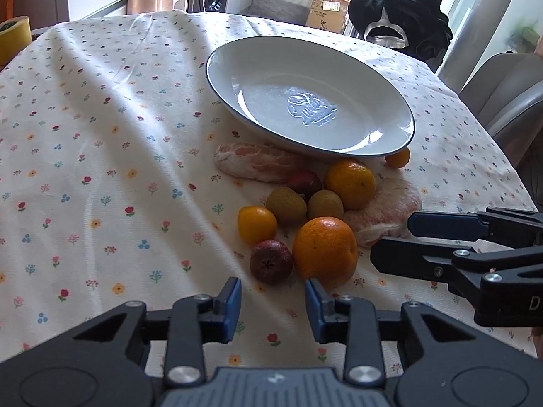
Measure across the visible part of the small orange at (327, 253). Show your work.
Actual size ≈ 3.9 cm
Endpoints: (292, 253), (357, 253)
Size in pixels = 357 - 292 = 65 px
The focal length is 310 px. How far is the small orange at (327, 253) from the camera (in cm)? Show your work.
Depth = focal length · actual size / size in pixels = 310 · 3.9 / 65 = 18.6 cm
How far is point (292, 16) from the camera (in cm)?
238.5
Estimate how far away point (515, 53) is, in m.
0.829
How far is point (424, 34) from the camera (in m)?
0.951
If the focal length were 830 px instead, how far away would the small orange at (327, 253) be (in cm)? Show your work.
Depth = focal length · actual size / size in pixels = 830 · 3.9 / 65 = 49.8 cm
